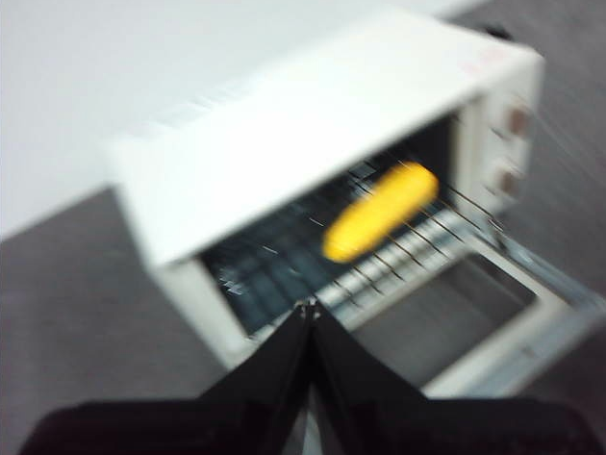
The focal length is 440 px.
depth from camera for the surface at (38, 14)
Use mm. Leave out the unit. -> 586
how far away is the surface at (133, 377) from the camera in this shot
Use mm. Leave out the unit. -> 486
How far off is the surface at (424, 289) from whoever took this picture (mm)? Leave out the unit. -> 467
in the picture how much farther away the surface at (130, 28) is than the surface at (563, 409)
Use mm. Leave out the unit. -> 587
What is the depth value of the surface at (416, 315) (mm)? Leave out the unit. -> 448
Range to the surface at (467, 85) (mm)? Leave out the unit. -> 350
